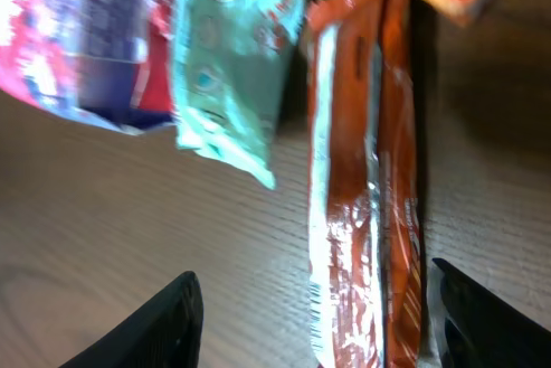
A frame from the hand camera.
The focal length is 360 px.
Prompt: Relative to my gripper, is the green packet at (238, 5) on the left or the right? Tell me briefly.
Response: Left, judging by the image.

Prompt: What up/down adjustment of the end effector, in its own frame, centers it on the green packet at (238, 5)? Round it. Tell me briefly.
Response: A correction of 7 cm up.

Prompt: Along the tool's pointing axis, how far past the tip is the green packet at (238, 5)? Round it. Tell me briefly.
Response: 8 cm ahead.

